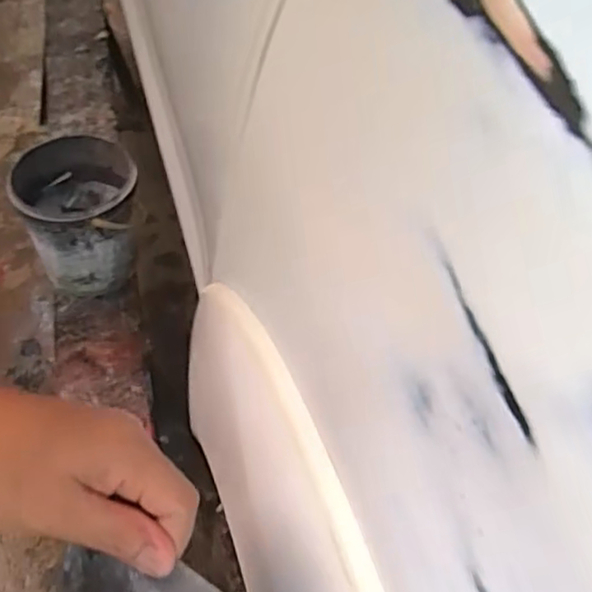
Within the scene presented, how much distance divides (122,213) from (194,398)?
649 millimetres

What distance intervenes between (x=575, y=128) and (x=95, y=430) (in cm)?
24.7

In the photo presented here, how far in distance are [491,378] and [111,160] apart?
1.108 m

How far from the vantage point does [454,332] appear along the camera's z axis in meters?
0.318

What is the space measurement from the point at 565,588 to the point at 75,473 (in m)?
0.209

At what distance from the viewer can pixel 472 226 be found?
310 millimetres

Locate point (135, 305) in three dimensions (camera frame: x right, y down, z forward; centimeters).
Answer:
(-33.3, 2.0, 130.0)

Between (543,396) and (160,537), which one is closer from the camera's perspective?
(543,396)

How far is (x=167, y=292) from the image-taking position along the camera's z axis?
1855 mm

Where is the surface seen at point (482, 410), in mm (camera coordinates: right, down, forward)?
(81, 51, 302)

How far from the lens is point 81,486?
0.293 meters

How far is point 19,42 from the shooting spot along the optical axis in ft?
8.374

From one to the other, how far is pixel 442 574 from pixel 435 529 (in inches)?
0.81

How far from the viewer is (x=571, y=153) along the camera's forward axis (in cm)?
27.5

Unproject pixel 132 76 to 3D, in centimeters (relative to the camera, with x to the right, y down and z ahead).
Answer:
(-64.0, -84.7, 245.4)

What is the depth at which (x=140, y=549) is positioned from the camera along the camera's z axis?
0.974 feet

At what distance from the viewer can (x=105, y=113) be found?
164.5 centimetres

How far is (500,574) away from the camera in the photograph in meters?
0.294

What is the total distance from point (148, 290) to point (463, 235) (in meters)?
1.652
